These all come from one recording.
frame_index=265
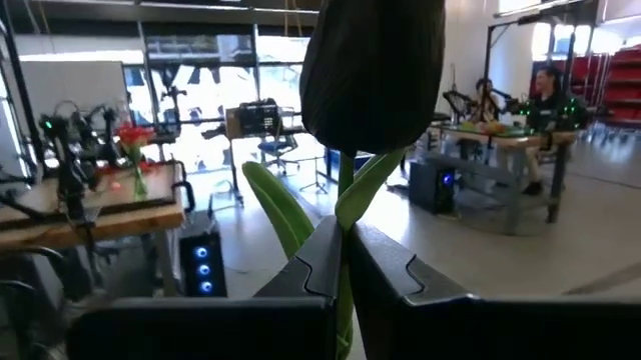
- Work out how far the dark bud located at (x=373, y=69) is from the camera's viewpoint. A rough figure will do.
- 9 cm
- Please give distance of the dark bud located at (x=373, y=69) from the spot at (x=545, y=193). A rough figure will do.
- 364 cm
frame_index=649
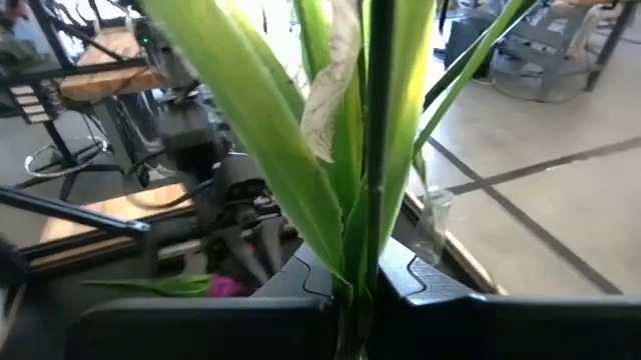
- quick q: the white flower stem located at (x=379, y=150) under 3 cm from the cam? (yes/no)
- no
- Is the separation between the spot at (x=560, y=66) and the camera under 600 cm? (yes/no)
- yes
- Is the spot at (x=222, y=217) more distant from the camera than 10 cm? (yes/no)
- yes
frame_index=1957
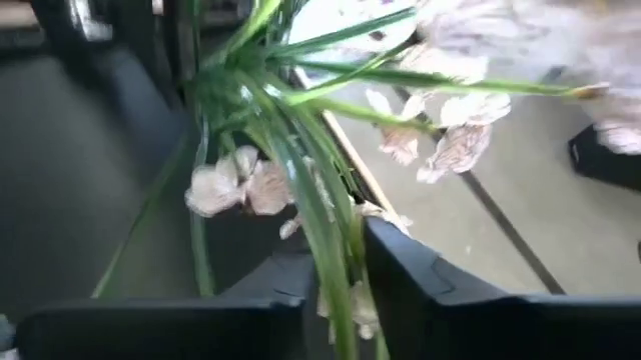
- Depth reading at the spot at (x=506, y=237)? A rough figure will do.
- 159 cm
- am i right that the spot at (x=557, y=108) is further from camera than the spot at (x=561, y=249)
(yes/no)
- yes
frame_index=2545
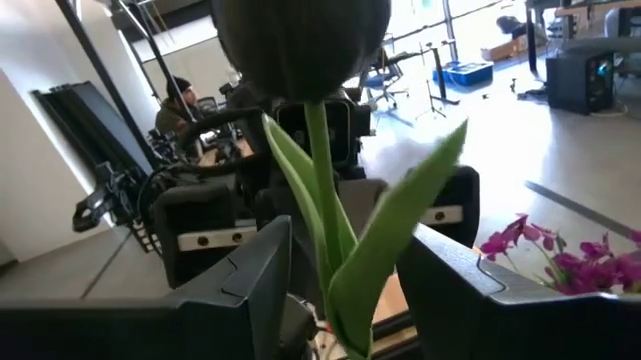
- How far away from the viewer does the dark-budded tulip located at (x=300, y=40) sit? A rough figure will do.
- 6 cm
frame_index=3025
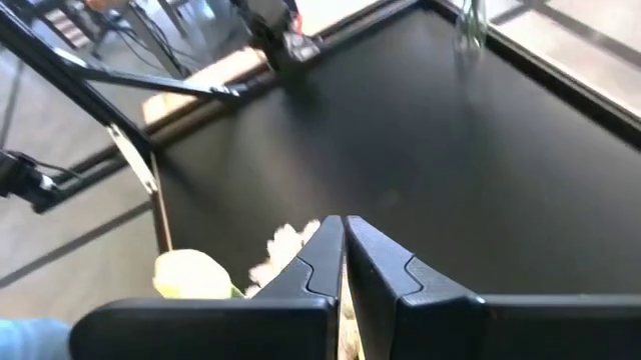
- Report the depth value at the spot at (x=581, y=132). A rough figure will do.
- 50 cm
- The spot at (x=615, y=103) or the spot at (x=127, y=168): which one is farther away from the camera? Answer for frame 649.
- the spot at (x=615, y=103)
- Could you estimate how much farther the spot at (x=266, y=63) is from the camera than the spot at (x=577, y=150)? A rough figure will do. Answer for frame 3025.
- 27 cm
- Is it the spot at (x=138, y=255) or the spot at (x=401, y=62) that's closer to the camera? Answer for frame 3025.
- the spot at (x=401, y=62)
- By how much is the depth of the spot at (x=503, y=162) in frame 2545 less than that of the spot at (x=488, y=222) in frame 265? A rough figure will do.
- 49 cm
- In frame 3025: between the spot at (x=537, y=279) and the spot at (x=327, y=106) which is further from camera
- the spot at (x=327, y=106)
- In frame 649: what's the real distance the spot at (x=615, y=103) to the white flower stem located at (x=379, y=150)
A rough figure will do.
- 369 cm
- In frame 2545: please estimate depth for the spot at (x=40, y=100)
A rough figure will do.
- 348 cm
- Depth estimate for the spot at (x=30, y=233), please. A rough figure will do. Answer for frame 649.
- 177 cm
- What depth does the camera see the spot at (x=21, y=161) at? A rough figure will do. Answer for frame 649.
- 227 cm
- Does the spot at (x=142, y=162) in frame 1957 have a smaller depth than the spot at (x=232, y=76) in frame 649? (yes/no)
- no
